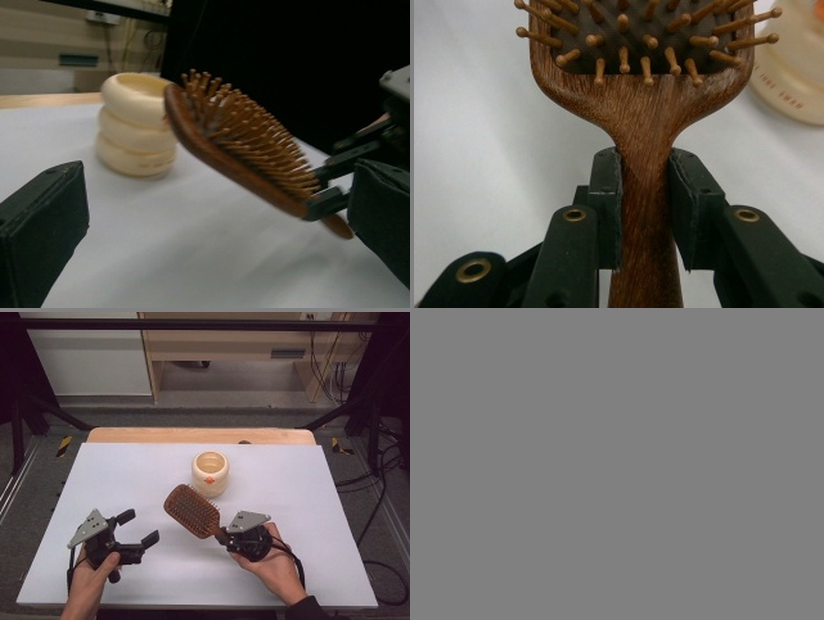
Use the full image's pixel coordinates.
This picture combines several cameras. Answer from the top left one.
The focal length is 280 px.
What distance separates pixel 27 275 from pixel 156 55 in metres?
1.881

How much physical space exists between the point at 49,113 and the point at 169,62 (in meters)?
1.226

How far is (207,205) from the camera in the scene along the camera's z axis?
32.0 centimetres

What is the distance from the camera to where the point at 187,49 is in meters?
1.456

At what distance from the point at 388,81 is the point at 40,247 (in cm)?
25.6

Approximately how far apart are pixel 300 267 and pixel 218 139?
0.185 m

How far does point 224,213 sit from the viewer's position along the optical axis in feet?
1.047

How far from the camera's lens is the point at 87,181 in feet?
0.966

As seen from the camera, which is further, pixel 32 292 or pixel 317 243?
pixel 317 243

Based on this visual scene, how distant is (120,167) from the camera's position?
0.313 metres

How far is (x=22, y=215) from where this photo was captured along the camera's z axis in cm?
5.9

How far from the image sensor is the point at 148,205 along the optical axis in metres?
0.291

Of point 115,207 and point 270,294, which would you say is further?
point 115,207

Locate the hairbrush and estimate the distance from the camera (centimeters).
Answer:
(237,135), 18.1 centimeters

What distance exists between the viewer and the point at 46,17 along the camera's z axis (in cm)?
123.4

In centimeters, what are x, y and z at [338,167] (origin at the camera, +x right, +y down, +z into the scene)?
(12.1, 1.2, 25.8)

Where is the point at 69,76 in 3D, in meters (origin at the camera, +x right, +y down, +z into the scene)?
(-1.121, -0.643, 2.236)

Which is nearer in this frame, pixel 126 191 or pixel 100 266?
pixel 100 266
